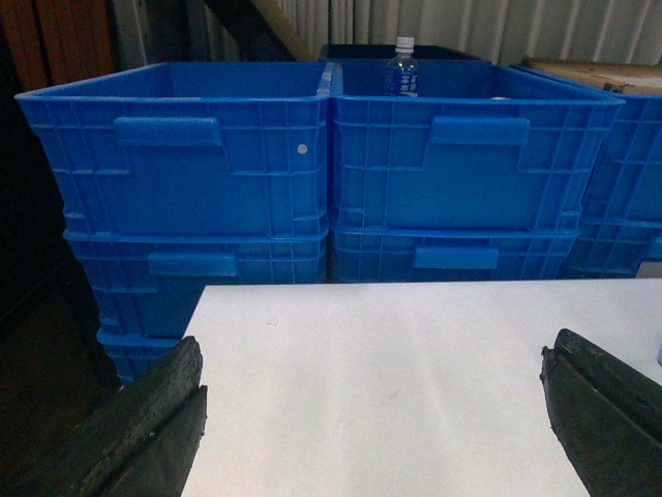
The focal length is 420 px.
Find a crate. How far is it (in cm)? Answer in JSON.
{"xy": [201, 149], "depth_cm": 43.2}
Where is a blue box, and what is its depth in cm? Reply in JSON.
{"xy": [387, 256], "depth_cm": 53.1}
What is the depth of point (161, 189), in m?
0.46
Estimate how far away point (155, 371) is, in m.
0.09
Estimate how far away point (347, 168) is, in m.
0.48
